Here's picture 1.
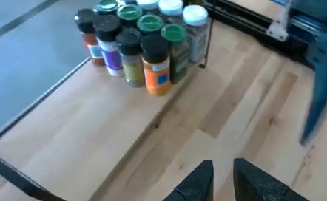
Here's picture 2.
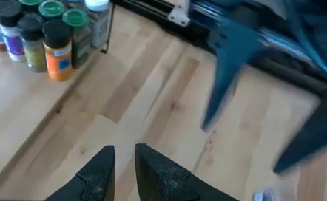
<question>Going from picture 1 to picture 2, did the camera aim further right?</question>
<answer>Yes</answer>
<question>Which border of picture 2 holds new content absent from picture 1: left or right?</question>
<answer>Right</answer>
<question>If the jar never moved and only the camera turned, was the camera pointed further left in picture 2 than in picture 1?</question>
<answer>No</answer>
